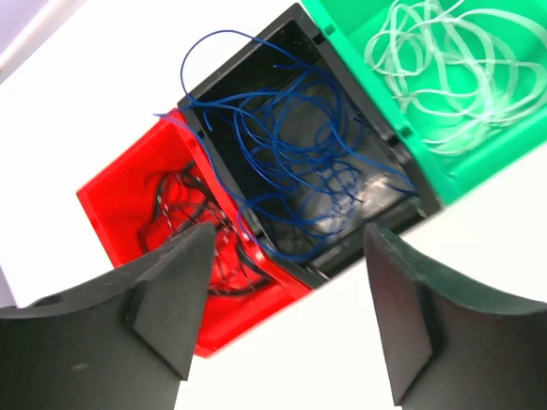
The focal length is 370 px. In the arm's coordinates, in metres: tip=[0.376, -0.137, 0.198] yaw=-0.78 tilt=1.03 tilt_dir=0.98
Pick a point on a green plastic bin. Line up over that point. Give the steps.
Green plastic bin: pixel (350, 1)
Going straight down, the gripper lands at: (351, 230)
Offset right in the picture ≈ 0.009 m
Offset up in the picture ≈ 0.169 m
Picture right, in the arm's axes = (cos(yaw), sin(yaw)) = (cos(-0.78), sin(-0.78)) = (0.711, -0.703)
Picture up, in the arm's axes = (-sin(yaw), cos(yaw)) = (0.703, 0.711)
Move = offset right · picture right + offset up · picture up = 0.009 · (0.711, -0.703) + 0.169 · (0.703, 0.711) = (0.125, 0.114) m
Goal = tip + move = (0.376, -0.137) + (0.125, 0.114) = (0.501, -0.023) m
Distance to move = √(0.125² + 0.114²) = 0.169 m
Already lined up (within 0.02 m)? 0.169 ≥ 0.02, so no
